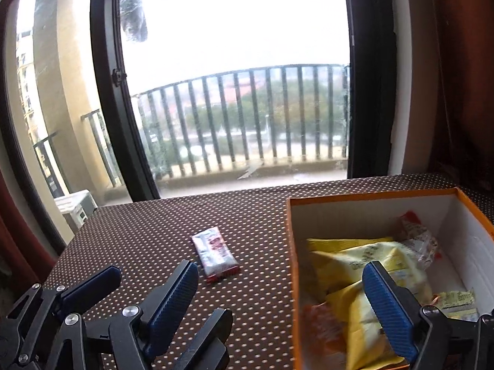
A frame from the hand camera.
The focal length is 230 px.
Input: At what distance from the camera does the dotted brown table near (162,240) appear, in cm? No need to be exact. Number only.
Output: 42
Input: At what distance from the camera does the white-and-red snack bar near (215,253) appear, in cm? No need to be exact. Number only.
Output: 37
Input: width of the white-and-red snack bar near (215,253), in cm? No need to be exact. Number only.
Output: 5
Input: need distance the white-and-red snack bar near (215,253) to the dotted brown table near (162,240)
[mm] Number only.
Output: 141
